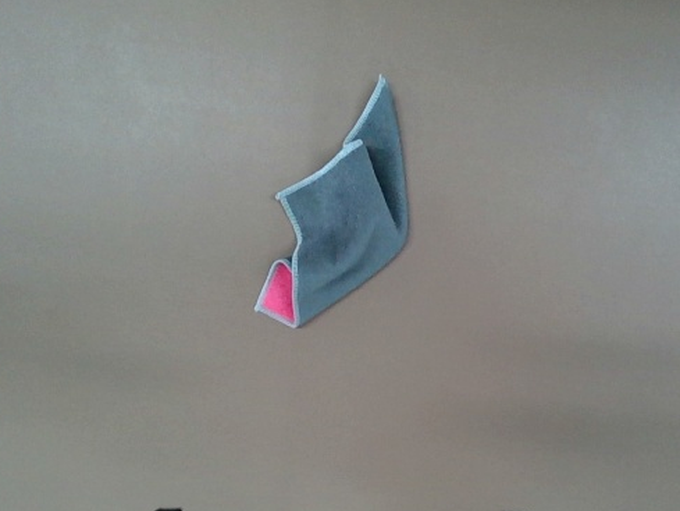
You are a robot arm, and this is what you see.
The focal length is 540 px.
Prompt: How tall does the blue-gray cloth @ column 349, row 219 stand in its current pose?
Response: 3.9 cm

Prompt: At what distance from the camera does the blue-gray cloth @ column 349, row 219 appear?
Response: 54.2 cm

